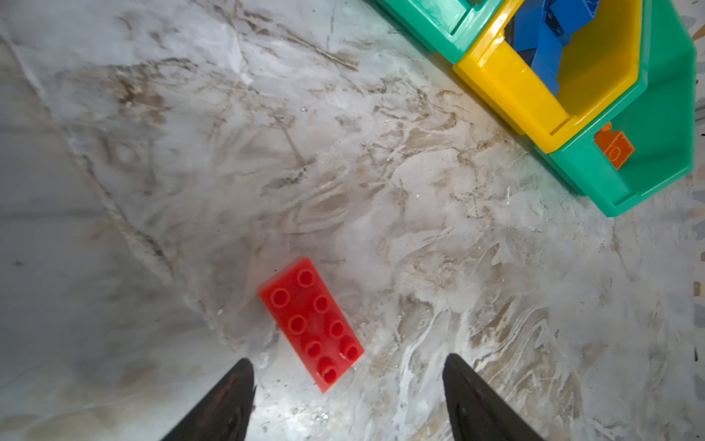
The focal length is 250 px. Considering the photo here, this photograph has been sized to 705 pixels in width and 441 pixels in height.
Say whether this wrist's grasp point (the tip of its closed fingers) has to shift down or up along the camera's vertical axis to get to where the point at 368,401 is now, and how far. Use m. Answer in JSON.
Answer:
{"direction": "down", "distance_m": 0.057}

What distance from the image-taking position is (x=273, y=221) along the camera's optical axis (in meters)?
0.149

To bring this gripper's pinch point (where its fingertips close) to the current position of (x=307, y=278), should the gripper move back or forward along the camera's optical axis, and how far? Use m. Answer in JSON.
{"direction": "forward", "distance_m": 0.038}

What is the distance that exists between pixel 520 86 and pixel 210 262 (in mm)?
246

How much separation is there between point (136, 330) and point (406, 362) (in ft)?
0.535

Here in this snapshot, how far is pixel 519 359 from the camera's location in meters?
0.228

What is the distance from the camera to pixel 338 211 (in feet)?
0.548

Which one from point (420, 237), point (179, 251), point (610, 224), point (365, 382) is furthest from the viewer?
point (610, 224)

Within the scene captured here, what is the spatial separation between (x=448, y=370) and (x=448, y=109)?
199 mm

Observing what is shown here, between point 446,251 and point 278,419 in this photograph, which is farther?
point 446,251

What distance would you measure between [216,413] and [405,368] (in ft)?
0.469

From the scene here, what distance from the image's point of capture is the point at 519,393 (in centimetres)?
22.4

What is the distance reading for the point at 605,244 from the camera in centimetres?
30.8

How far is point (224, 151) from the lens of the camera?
0.465 ft

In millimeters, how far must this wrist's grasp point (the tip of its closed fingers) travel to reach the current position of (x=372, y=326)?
78

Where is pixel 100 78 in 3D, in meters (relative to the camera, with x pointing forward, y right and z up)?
(0.122, -0.123, 0.070)

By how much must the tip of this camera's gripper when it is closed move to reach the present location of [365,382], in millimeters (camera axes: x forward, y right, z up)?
(70, 11, -45)

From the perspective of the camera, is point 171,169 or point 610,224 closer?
point 171,169

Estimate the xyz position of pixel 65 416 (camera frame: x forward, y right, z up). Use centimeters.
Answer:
(10.7, -12.4, -7.7)

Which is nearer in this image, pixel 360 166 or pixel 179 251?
pixel 179 251

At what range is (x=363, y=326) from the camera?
0.551ft

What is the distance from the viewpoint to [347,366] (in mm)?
139

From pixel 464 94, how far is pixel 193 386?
282 millimetres

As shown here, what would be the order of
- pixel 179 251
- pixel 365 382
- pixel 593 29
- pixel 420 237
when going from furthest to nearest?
1. pixel 593 29
2. pixel 420 237
3. pixel 365 382
4. pixel 179 251

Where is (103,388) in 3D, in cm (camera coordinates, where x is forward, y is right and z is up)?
(11.3, -11.3, -6.8)

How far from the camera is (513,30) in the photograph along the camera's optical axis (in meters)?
0.213

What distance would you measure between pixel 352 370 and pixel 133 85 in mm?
196
